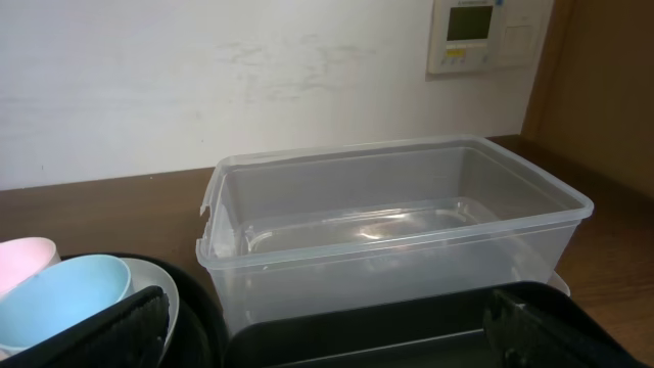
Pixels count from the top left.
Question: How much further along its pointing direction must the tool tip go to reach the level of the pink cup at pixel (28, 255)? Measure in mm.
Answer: 143 mm

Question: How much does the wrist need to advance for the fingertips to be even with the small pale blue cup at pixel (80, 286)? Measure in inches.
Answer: 4.6 in

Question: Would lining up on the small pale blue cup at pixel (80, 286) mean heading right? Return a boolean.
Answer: False

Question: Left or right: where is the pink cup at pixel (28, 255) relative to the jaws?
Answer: Left

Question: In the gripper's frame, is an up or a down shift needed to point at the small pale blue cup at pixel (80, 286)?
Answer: Down

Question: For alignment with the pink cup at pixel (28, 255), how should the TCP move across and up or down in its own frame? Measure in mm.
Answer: Left by 239 mm, down by 91 mm

